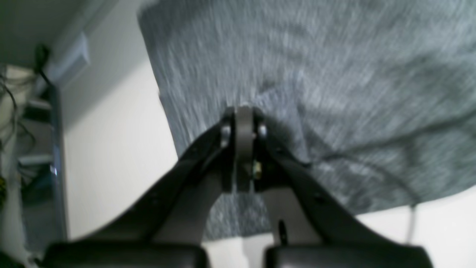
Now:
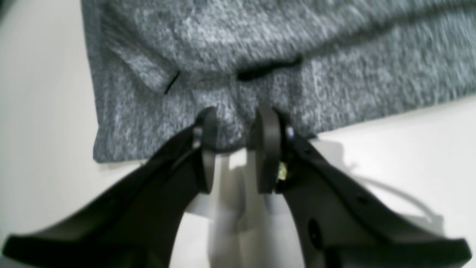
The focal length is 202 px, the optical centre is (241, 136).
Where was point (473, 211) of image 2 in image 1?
out of view
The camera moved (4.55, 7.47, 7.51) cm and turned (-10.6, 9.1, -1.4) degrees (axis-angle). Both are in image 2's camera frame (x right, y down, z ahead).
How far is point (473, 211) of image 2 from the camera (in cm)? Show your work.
In image 1: out of view, so can't triangulate
Estimated depth ~ 9.4 cm
